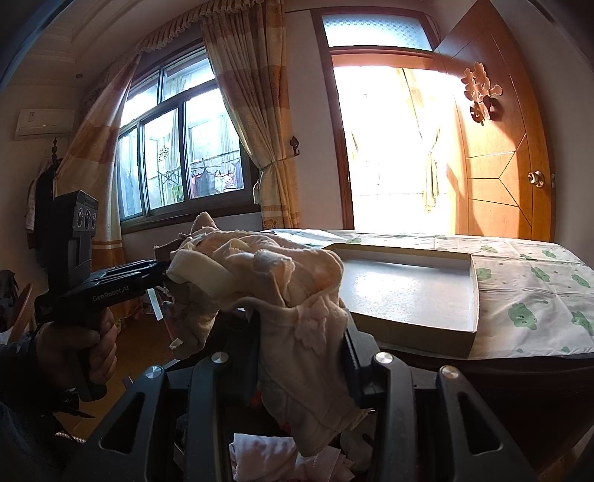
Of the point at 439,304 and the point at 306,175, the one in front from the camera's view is the point at 439,304.
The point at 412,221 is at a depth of 2.565 meters.
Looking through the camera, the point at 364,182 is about 2.578 meters away.
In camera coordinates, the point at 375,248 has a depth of 0.426 meters.
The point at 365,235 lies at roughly 0.653 meters from the camera.
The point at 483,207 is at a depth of 0.864 meters.
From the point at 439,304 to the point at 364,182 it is 2.593 meters.
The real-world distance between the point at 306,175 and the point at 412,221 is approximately 1.882 meters.
